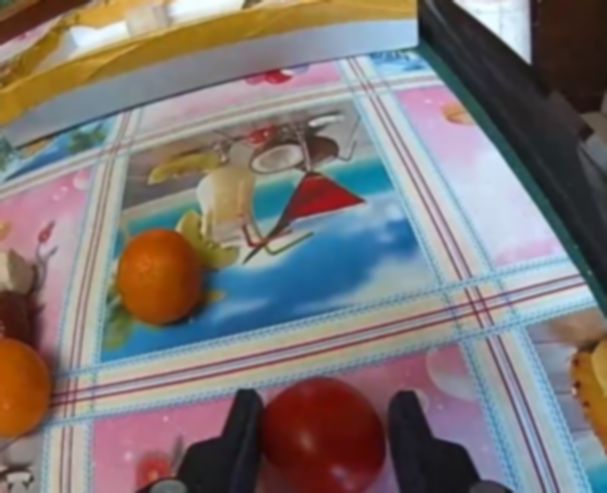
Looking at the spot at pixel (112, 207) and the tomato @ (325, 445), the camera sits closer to the tomato @ (325, 445).
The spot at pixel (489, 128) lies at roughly 205mm from the camera.
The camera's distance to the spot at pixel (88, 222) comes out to 209mm.
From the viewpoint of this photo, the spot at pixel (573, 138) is 180mm away.
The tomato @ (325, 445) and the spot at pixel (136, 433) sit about 70mm from each other.
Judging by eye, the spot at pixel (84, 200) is 221mm from the camera.
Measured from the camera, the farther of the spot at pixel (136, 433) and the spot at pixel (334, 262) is the spot at pixel (334, 262).
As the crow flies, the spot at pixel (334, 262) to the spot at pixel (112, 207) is 116mm.
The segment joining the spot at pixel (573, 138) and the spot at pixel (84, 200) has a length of 237mm.
